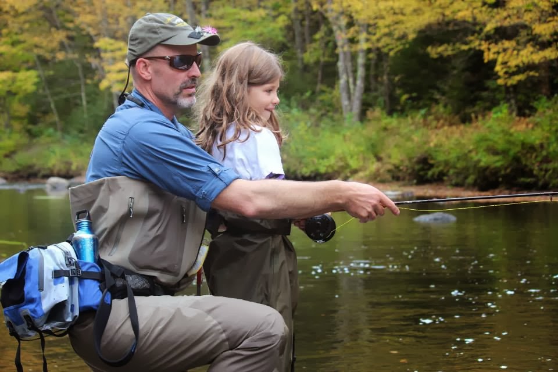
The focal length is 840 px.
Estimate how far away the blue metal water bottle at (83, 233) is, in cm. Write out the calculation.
Opposite edges: (84, 209), (84, 261)
Physical size ≈ 16.0 cm
Size in pixels = 261 − 209 = 52 px
Depth = focal length × physical size / size in pixels = 840 × 16.0 / 52 = 258.5 cm
